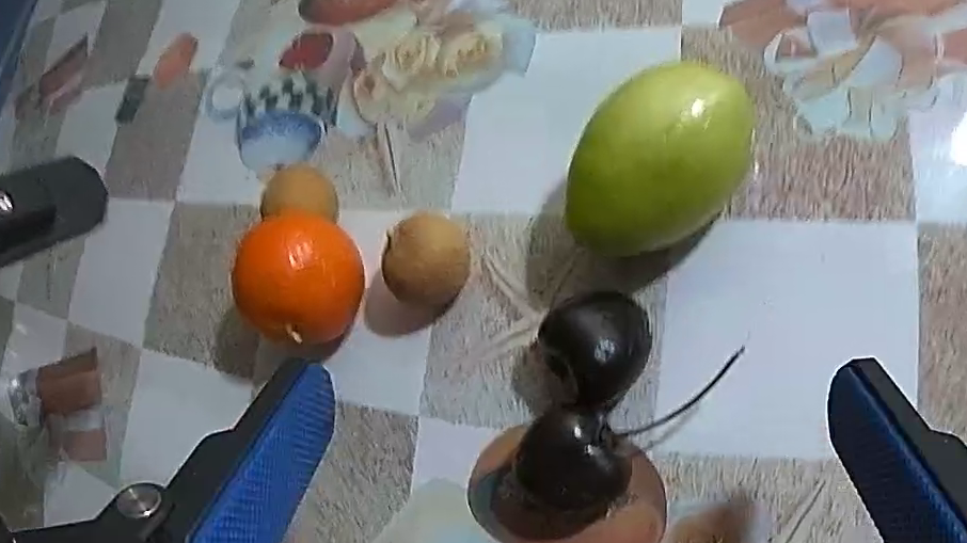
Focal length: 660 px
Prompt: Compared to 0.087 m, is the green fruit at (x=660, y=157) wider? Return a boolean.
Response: False

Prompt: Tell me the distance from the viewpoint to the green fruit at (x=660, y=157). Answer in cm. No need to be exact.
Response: 15

